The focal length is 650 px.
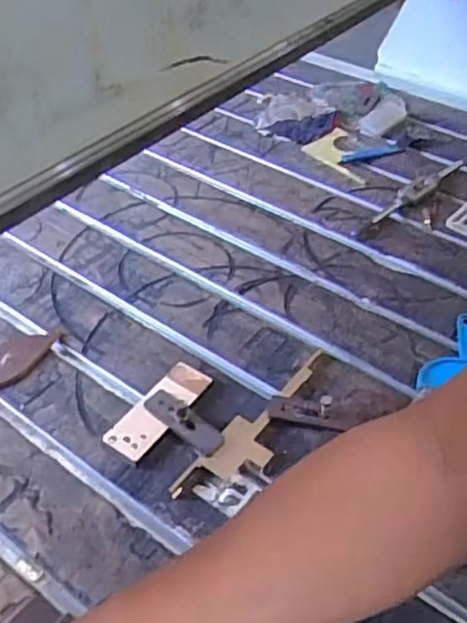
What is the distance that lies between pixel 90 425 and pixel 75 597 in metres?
0.182

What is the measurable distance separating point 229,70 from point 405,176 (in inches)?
21.32

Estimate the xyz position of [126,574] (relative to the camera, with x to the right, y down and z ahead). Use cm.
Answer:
(-9.5, 23.5, 59.5)

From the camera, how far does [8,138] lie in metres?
0.437

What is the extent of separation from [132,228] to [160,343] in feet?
0.777

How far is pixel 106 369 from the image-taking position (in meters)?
0.775

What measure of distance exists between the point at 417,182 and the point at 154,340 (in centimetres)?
50.7

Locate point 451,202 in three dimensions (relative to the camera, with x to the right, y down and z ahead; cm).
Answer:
(33.9, -16.9, 100.3)

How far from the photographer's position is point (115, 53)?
0.480m

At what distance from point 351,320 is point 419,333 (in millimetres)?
85

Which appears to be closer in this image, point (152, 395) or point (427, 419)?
point (427, 419)

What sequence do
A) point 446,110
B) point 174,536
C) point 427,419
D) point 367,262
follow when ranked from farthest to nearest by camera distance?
point 446,110
point 367,262
point 174,536
point 427,419

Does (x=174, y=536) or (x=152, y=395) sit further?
(x=152, y=395)

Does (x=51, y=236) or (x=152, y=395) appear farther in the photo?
(x=51, y=236)

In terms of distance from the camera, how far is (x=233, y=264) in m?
0.900

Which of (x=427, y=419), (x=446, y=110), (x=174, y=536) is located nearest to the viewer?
(x=427, y=419)

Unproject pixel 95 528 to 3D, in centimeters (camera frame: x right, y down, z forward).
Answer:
(-13.2, 20.7, 63.3)

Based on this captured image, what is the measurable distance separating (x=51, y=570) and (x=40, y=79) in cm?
42.8

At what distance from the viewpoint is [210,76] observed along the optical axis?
0.577 metres

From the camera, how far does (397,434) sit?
34.6 cm

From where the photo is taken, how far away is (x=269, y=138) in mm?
1134

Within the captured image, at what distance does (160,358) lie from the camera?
2.562ft

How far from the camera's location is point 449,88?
1.255 m
